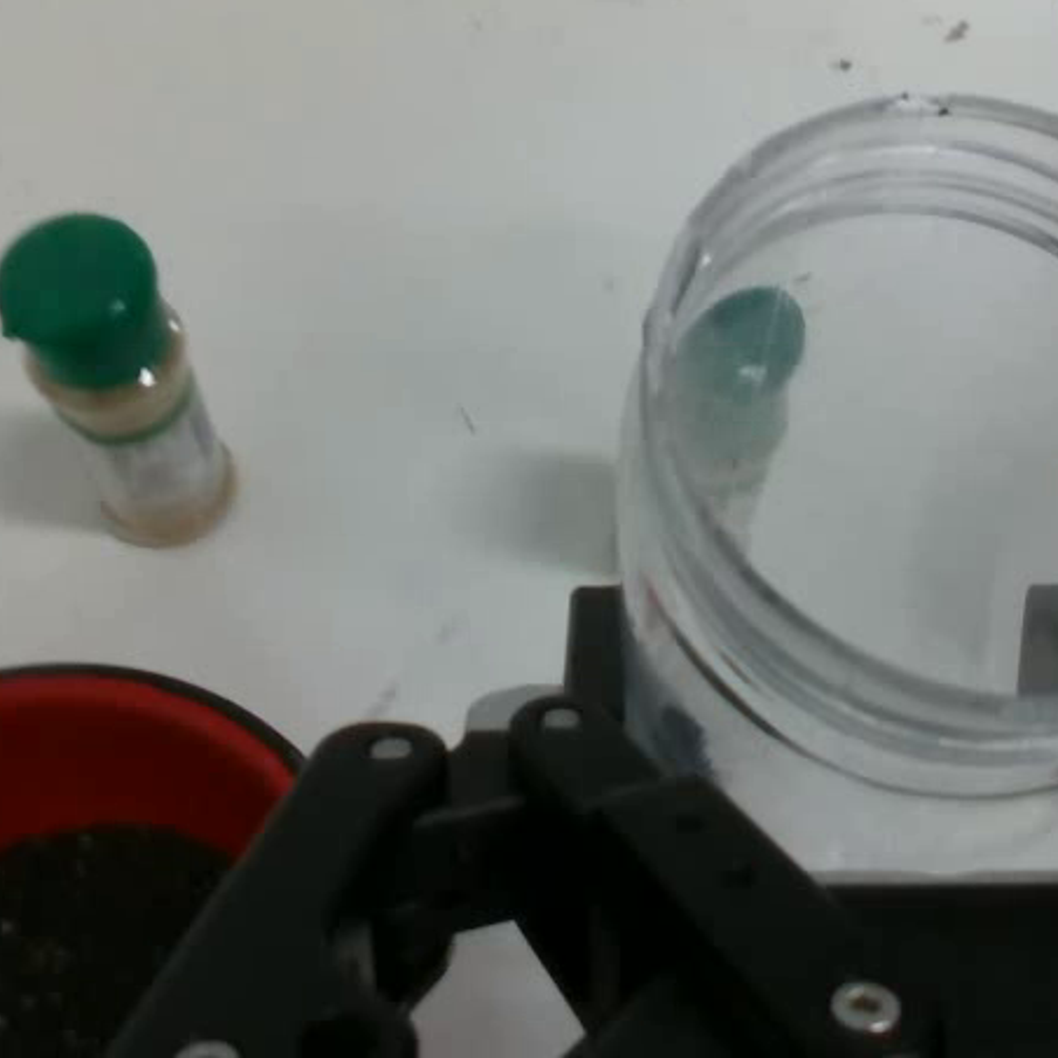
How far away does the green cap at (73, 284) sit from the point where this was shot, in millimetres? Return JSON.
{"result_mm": 327}
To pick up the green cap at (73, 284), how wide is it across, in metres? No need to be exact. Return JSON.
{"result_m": 0.03}
